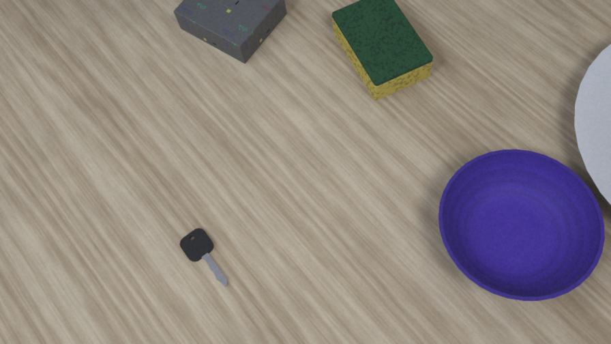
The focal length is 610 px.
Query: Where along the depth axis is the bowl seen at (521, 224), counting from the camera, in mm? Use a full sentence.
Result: The distance from the camera to the bowl seen at (521, 224) is 513 mm.
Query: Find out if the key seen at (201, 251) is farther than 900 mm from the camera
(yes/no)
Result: No.
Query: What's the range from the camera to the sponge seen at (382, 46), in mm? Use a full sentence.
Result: The range from the camera to the sponge seen at (382, 46) is 566 mm.
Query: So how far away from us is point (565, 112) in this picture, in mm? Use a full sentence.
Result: Relative to the camera, point (565, 112) sits at a depth of 557 mm.
